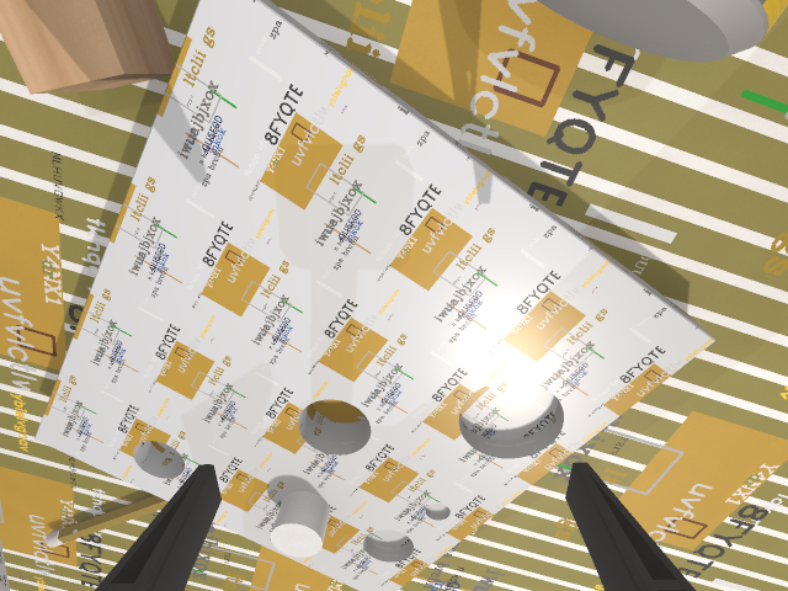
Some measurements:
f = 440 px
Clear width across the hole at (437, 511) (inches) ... 0.5
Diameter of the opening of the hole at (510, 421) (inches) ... 1.7
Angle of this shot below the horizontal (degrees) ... 63
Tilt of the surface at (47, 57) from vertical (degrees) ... 90
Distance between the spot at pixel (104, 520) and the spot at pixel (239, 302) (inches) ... 7.4
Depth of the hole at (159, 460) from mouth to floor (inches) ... 0.6
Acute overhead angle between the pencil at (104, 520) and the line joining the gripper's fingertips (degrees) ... 28
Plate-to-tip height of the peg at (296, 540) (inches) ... 0.7
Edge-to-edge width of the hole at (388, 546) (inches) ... 1.0
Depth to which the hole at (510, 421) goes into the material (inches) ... 0.4
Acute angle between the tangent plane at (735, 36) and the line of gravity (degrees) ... 29
